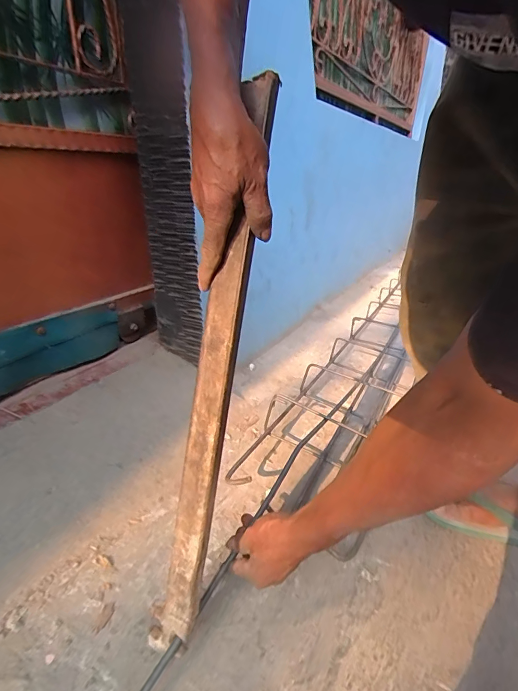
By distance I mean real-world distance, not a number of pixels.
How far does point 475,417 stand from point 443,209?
0.279 m

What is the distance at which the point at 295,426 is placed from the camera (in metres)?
0.891

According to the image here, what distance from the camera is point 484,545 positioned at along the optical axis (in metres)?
0.609

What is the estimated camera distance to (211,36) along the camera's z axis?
0.327 m

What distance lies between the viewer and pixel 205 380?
393 millimetres

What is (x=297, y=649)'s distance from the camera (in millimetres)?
482

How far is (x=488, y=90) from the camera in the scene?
15.08 inches

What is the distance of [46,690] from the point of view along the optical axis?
0.427m

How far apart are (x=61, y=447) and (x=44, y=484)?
0.254ft

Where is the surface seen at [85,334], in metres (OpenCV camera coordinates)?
(-0.404, -0.025, 0.923)

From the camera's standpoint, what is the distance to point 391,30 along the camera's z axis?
2100 mm

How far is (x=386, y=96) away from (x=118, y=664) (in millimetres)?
2703

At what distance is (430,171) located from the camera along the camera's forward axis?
43.7 centimetres

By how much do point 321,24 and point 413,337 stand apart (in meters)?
1.461

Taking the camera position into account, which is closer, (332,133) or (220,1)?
(220,1)

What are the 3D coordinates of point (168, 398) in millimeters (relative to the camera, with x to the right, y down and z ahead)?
(-205, 120, 891)

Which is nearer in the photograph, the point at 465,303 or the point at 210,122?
the point at 210,122

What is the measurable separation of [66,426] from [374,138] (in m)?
2.103

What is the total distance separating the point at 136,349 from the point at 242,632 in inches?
27.79

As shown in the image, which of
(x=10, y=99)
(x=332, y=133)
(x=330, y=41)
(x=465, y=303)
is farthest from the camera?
(x=332, y=133)

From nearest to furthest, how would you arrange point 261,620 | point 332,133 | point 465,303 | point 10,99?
point 465,303, point 261,620, point 10,99, point 332,133

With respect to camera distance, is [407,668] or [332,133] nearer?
[407,668]

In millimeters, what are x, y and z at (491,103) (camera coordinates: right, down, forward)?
(224, -234, 382)
